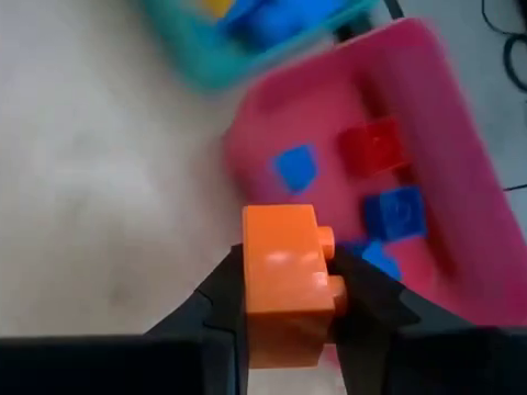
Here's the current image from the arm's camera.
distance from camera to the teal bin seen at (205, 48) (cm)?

17.0 centimetres

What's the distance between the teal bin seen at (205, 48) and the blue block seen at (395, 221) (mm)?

152 millimetres

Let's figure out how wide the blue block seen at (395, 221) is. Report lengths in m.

0.038 metres

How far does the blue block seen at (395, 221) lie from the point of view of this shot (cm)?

22.5 centimetres

